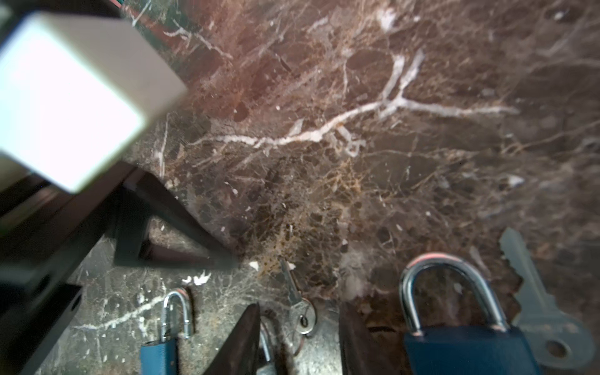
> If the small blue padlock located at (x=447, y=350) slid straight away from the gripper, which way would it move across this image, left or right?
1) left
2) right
2
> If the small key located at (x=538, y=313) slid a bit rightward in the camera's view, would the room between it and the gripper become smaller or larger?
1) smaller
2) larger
2
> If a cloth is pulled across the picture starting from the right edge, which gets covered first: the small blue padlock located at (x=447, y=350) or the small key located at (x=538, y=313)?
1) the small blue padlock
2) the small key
2
